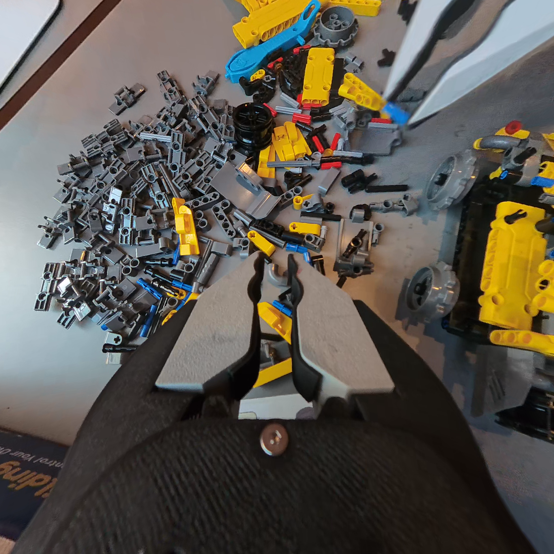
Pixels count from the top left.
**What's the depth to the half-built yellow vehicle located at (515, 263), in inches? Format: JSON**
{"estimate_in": 5.0}

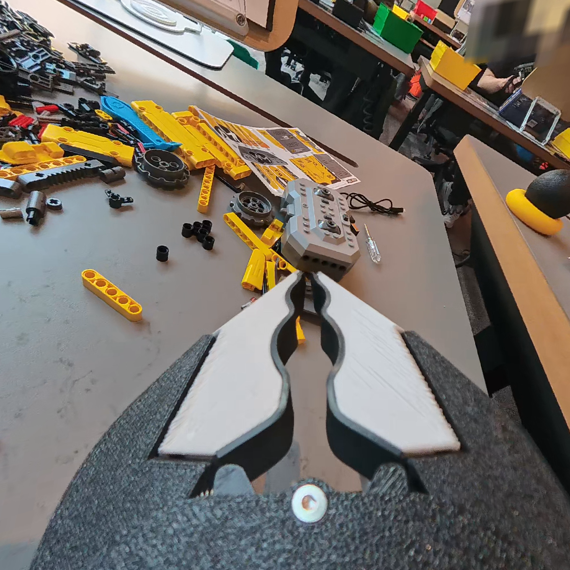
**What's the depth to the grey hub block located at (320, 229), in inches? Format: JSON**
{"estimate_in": 9.7}

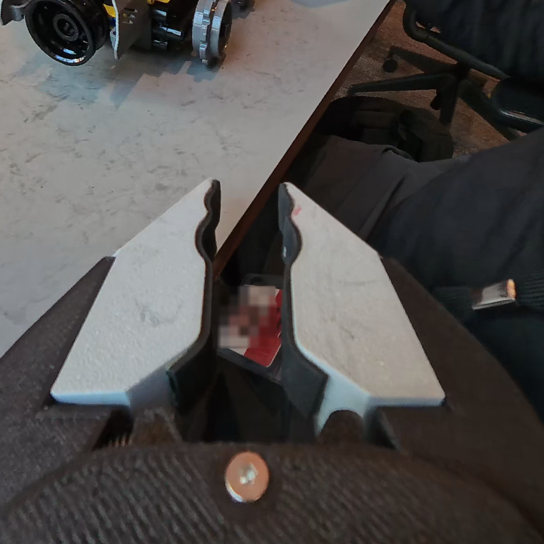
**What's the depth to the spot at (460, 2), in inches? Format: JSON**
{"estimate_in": 11.8}

